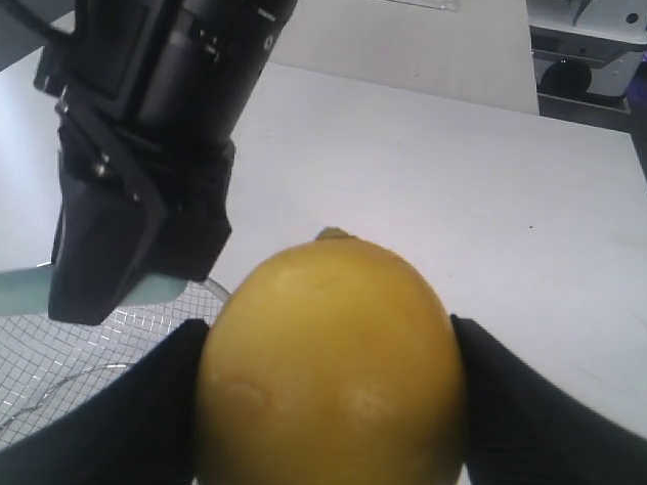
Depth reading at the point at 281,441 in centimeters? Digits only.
8.3
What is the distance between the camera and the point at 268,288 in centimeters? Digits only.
9.9
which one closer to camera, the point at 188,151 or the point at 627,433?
point at 627,433
